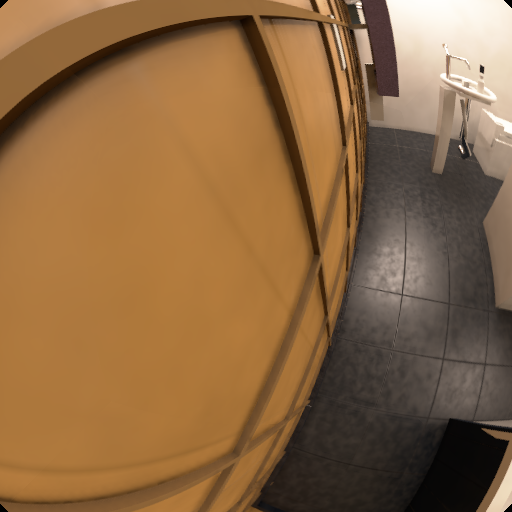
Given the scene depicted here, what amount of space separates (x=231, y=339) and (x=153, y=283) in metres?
0.083

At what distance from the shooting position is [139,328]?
0.077 meters

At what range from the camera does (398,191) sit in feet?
4.486

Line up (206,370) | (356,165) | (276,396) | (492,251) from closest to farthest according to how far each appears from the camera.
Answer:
(206,370) < (276,396) < (356,165) < (492,251)

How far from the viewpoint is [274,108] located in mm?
140

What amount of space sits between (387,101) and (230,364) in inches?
106.05

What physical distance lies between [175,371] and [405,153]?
7.662 feet

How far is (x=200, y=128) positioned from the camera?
8.7 cm

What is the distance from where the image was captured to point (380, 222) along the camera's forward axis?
1291 mm

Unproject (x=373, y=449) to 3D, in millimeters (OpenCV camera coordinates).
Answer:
(568, 935, 621)

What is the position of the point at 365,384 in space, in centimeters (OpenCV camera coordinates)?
(54.2, 63.6, 83.5)

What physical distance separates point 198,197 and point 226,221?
2.6 centimetres

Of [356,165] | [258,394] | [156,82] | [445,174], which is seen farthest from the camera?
[445,174]

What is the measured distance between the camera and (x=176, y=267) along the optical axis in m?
0.092

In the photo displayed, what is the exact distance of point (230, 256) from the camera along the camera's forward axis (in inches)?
5.02

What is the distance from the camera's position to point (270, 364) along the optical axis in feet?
0.758

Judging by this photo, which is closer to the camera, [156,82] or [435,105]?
[156,82]

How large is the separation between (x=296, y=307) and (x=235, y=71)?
10.01 inches

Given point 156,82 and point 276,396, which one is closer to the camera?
point 156,82

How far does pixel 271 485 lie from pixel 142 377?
4.197ft

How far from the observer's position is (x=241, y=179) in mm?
123

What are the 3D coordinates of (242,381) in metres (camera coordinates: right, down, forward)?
(-0.012, 0.115, 0.173)

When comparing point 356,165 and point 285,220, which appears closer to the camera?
point 285,220
